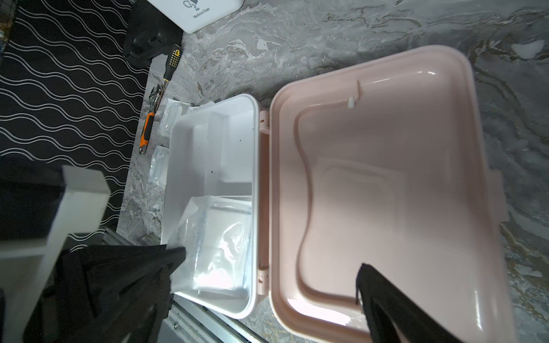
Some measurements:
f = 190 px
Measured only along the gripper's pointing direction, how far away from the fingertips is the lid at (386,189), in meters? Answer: ~0.083 m
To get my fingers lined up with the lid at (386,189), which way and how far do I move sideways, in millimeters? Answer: 106 mm right
